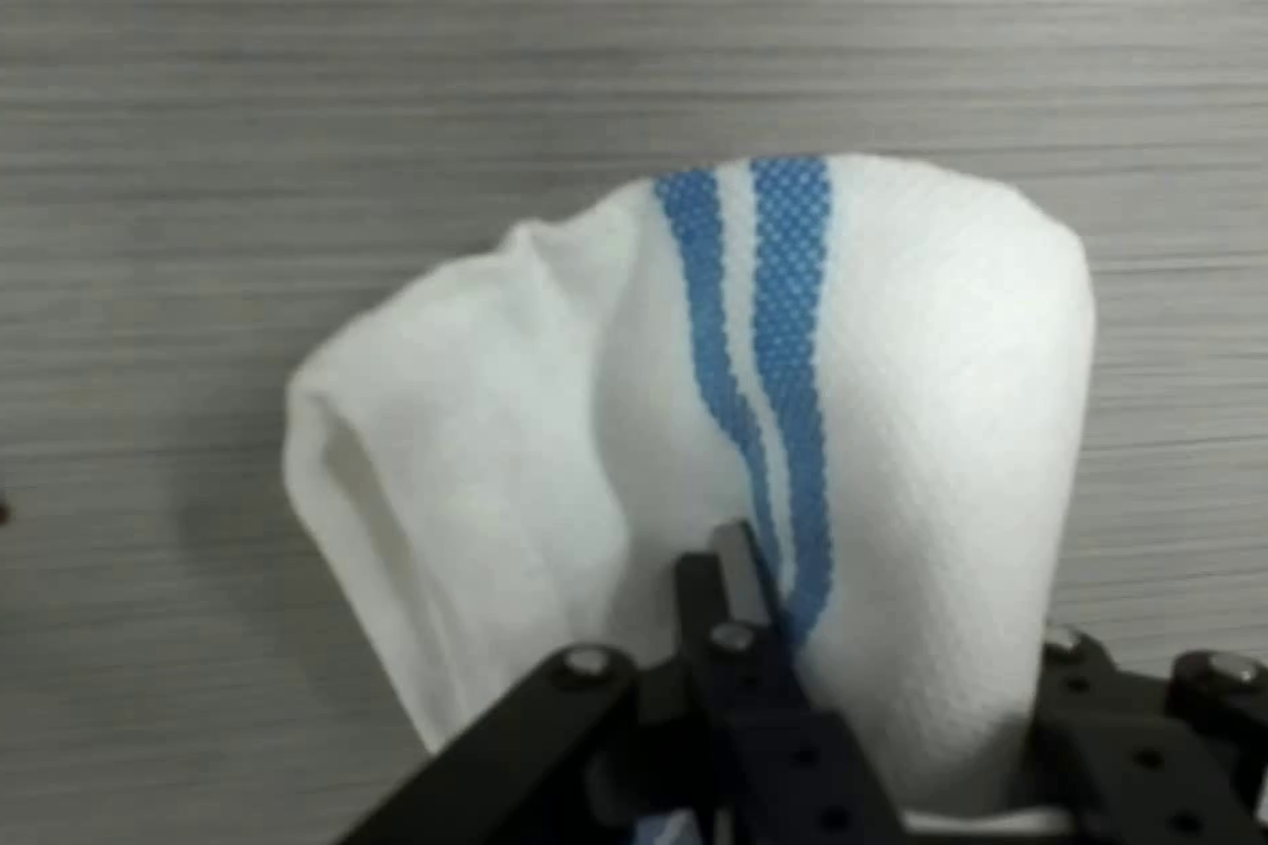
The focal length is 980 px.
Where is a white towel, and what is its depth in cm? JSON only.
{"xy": [777, 346], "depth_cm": 12.3}
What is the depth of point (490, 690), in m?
0.156
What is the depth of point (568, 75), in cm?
14.6
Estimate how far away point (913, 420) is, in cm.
11.4
